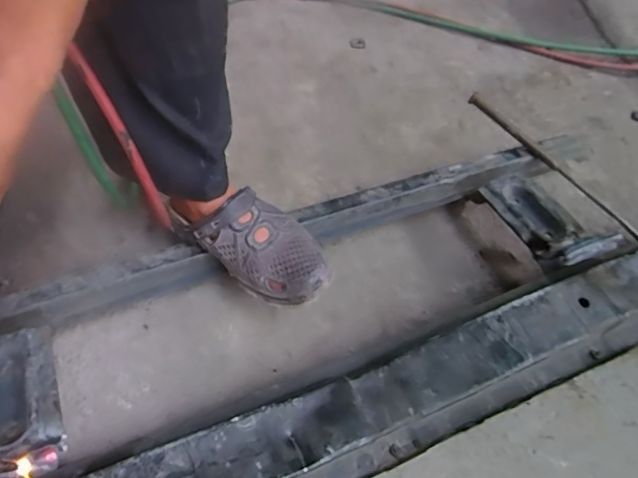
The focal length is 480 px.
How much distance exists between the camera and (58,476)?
0.428 meters

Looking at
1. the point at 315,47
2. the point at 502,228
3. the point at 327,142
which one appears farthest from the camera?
the point at 315,47

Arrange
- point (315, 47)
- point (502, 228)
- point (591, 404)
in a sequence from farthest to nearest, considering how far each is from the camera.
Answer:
point (315, 47) > point (502, 228) > point (591, 404)

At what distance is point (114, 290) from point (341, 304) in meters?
0.305

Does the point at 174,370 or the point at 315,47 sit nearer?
the point at 174,370

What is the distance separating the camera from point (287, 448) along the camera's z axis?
442 mm

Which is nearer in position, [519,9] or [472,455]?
[472,455]

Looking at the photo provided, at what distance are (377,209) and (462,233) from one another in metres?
0.170

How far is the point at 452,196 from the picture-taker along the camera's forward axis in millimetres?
753

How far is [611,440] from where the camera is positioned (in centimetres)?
60.4

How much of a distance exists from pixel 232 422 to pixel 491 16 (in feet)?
3.922

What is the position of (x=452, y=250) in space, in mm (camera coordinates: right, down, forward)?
(207, 18, 754)

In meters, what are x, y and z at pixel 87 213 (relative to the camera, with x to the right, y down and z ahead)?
(-0.354, -0.039, 0.710)

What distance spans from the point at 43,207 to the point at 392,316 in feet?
1.797

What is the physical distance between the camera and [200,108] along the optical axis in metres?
0.502

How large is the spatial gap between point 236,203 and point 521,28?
3.181 feet

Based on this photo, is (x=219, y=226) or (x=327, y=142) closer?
(x=219, y=226)

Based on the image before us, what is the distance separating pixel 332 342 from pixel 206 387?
0.174 meters

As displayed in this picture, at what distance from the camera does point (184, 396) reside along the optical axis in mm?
566

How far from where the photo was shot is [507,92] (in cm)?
101.2

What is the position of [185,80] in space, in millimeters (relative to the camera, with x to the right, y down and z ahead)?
(-130, -154, 460)

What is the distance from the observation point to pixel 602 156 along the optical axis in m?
0.918

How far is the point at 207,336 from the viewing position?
61.5 centimetres
